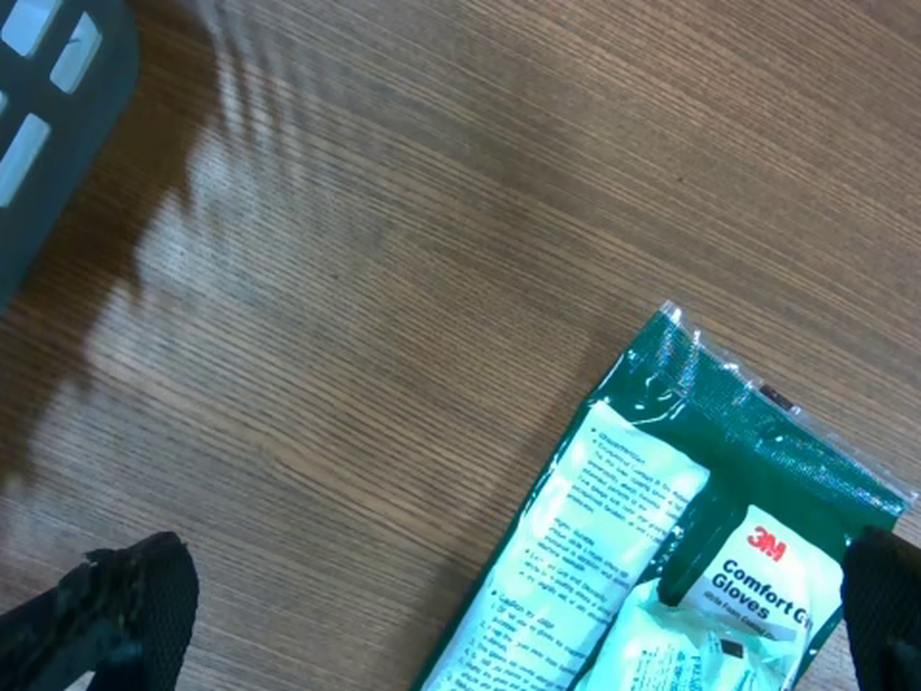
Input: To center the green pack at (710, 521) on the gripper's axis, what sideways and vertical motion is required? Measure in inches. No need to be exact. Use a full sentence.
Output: The alignment correction needed for the green pack at (710, 521) in gripper coordinates is 3 in to the right and 4 in down.
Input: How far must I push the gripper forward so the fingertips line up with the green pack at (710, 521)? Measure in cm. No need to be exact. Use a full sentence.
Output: The fingertips would draw even with the green pack at (710, 521) after a forward move of 11 cm.
